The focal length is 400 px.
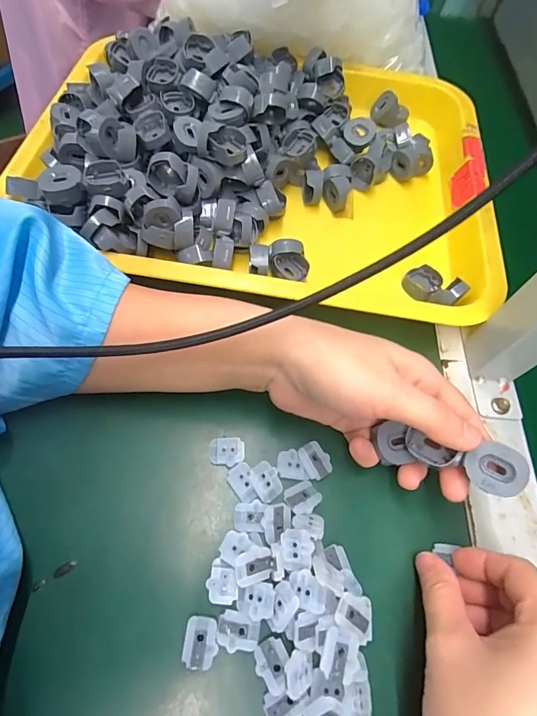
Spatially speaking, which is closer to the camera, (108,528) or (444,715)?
(444,715)

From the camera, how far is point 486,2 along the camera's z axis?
1.885 m

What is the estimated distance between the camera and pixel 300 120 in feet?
1.199

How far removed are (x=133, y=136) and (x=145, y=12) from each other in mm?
318

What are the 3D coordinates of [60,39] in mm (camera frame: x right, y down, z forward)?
(-298, -454, 549)

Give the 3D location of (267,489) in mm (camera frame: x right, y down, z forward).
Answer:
(-1, 78, 242)

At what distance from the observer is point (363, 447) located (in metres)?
0.232

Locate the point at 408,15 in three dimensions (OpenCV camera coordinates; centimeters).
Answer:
(13.6, -33.4, 38.5)

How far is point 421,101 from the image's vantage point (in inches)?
15.87

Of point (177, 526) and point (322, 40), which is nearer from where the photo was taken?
point (177, 526)

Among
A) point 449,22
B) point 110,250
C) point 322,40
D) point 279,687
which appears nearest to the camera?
point 279,687

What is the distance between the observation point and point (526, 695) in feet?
0.496

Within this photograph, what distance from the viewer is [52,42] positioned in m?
0.558

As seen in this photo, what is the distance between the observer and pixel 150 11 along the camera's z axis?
0.470 m

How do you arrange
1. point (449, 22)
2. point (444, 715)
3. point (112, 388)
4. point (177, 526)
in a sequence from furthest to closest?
point (449, 22), point (177, 526), point (112, 388), point (444, 715)

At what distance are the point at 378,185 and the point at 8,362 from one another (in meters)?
0.331

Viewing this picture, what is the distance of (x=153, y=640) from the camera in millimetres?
277

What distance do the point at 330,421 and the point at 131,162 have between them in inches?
9.31

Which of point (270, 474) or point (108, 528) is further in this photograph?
point (108, 528)

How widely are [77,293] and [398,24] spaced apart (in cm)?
40.3

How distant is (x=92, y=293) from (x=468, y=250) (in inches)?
10.50

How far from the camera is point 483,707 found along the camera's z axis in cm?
15.5

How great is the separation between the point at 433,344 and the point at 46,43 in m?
0.691
